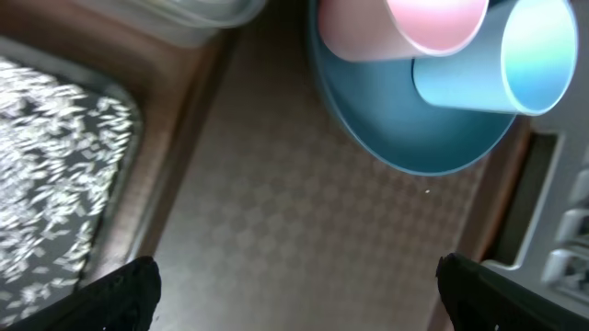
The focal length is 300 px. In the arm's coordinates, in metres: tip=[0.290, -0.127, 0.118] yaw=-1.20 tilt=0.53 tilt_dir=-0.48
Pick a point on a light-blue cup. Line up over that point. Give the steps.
Light-blue cup: at (518, 83)
Spot straight below the gripper: (223, 193)
Error right in the picture ~ 0.202 m
Error up in the picture ~ 0.081 m
Picture right, in the arm's axes = (cos(yaw), sin(yaw)) = (cos(-1.20), sin(-1.20)) = (0.362, -0.932)
Picture up, in the arm's axes = (-sin(yaw), cos(yaw)) = (0.932, 0.362)
Move = error right * picture right + error up * picture up = 0.202 * (0.362, -0.932) + 0.081 * (0.932, 0.362) = (0.149, -0.159) m
New position = tip + move = (0.290, -0.127) + (0.149, -0.159) = (0.439, -0.286) m
Distance to move = sqrt(0.149**2 + (-0.159)**2) = 0.218 m
Lined up already (within 0.02 m)? 0.218 >= 0.02, so no
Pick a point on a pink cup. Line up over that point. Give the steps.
Pink cup: at (373, 30)
Spot straight below the gripper: (223, 193)
Error right in the picture ~ 0.070 m
Error up in the picture ~ 0.099 m
Picture right, in the arm's axes = (cos(yaw), sin(yaw)) = (cos(-1.20), sin(-1.20)) = (0.362, -0.932)
Picture up, in the arm's axes = (-sin(yaw), cos(yaw)) = (0.932, 0.362)
Move = error right * picture right + error up * picture up = 0.070 * (0.362, -0.932) + 0.099 * (0.932, 0.362) = (0.118, -0.029) m
New position = tip + move = (0.290, -0.127) + (0.118, -0.029) = (0.408, -0.156) m
Distance to move = sqrt(0.118**2 + (-0.029)**2) = 0.122 m
Lined up already (within 0.02 m)? 0.122 >= 0.02, so no
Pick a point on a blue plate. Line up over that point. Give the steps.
Blue plate: at (430, 139)
Spot straight below the gripper: (223, 193)
Error right in the picture ~ 0.168 m
Error up in the picture ~ 0.039 m
Picture right, in the arm's axes = (cos(yaw), sin(yaw)) = (cos(-1.20), sin(-1.20)) = (0.362, -0.932)
Picture up, in the arm's axes = (-sin(yaw), cos(yaw)) = (0.932, 0.362)
Move = error right * picture right + error up * picture up = 0.168 * (0.362, -0.932) + 0.039 * (0.932, 0.362) = (0.097, -0.142) m
New position = tip + move = (0.290, -0.127) + (0.097, -0.142) = (0.387, -0.269) m
Distance to move = sqrt(0.097**2 + (-0.142)**2) = 0.172 m
Lined up already (within 0.02 m)? 0.172 >= 0.02, so no
